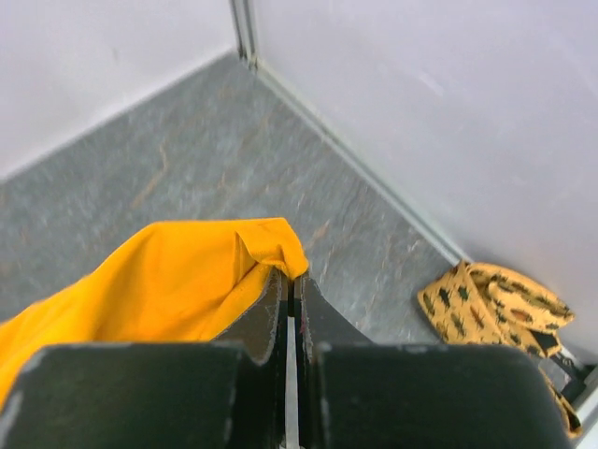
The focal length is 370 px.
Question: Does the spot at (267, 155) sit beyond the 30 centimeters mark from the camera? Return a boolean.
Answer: True

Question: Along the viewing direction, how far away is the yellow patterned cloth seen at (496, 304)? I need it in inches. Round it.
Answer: 17 inches.

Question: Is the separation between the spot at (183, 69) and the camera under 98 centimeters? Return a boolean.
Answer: True

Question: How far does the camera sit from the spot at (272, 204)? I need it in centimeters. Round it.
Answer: 52 centimeters.

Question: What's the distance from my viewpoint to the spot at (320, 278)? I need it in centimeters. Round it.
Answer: 48 centimeters.

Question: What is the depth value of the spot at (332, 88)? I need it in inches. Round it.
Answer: 22 inches.

